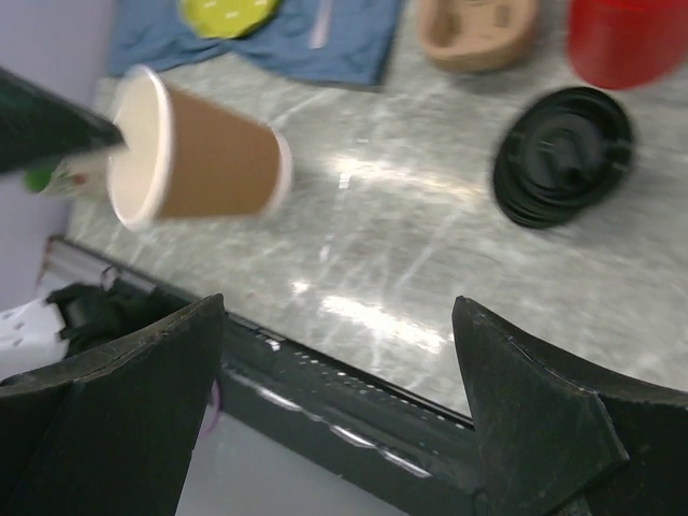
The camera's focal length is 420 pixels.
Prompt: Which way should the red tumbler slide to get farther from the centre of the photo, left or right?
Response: Right.

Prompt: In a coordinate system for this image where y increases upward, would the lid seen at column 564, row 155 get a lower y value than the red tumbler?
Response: Yes.

